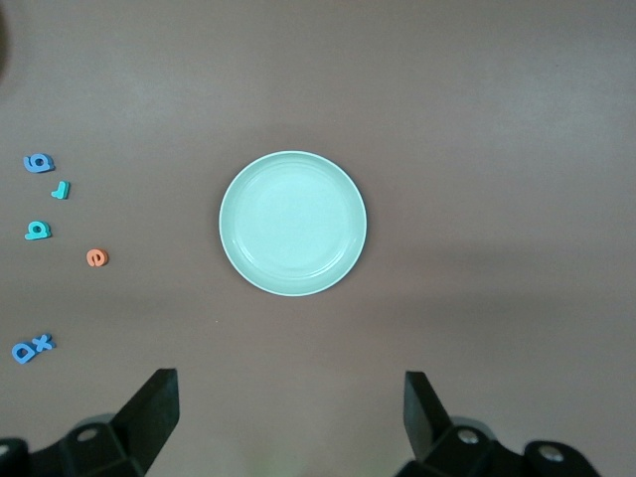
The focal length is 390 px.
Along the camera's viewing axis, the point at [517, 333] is 57.6 cm out.
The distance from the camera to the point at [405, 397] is 14.7 cm.
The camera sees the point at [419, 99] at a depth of 51.0 cm.
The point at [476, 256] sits 55.3 cm from the camera.
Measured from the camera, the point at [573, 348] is 58.1 cm away.
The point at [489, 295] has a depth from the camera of 56.5 cm.
